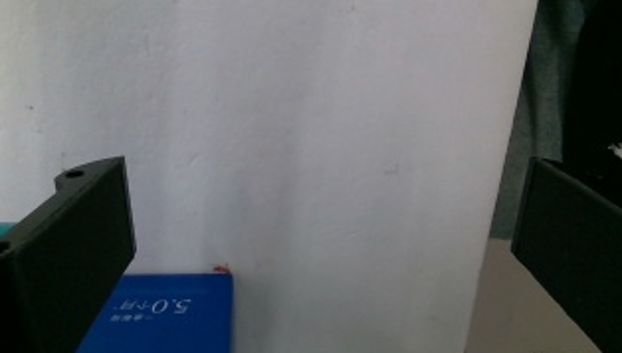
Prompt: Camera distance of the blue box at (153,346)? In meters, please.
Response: 0.174 meters.

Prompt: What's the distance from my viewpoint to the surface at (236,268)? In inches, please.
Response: 9.0 inches.

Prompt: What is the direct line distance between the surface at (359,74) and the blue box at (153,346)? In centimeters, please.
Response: 15.0 centimeters.

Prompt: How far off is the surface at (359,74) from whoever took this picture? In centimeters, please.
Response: 20.4 centimeters.

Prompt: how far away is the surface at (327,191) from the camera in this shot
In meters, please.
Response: 0.222 meters.

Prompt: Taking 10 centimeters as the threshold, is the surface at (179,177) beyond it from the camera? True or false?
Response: True.

